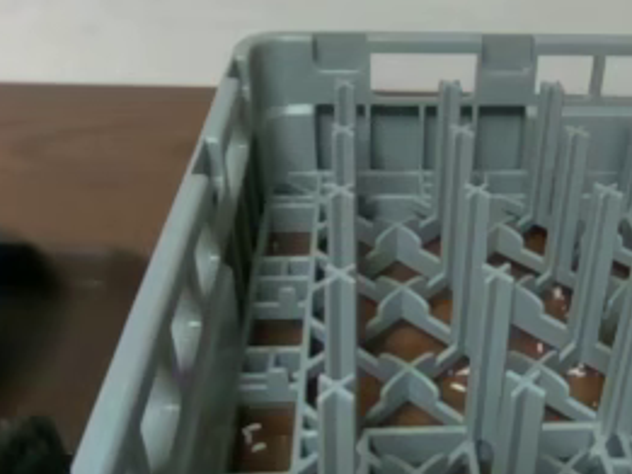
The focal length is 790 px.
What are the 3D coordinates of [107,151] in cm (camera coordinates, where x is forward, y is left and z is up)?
(53.8, 13.3, 5.7)

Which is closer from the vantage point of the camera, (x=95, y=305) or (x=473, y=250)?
(x=473, y=250)

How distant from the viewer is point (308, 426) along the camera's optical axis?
31.7 centimetres

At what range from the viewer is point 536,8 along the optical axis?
22.01 inches

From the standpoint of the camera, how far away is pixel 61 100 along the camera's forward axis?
609mm

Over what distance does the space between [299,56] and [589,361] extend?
21.9 centimetres

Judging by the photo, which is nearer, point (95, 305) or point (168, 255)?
point (168, 255)

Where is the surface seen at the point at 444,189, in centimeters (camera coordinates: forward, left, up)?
(43.0, -7.2, 2.6)

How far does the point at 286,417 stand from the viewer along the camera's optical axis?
0.327 metres

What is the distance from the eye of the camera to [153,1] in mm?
589

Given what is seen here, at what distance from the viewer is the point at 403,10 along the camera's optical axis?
572mm

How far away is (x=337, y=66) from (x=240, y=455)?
0.216m

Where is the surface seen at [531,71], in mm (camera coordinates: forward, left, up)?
(425, -121, 93)

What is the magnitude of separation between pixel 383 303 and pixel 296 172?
0.114 metres

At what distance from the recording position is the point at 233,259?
0.353m

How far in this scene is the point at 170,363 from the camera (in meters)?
0.253

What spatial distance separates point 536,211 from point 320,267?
129 millimetres

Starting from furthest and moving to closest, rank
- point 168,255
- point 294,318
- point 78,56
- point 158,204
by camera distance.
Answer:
point 78,56
point 158,204
point 294,318
point 168,255

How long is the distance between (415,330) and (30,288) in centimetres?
19.4

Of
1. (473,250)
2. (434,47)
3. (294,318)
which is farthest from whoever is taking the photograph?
(434,47)

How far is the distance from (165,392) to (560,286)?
224 millimetres

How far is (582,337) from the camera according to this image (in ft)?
1.111

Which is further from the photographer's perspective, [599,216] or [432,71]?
[432,71]
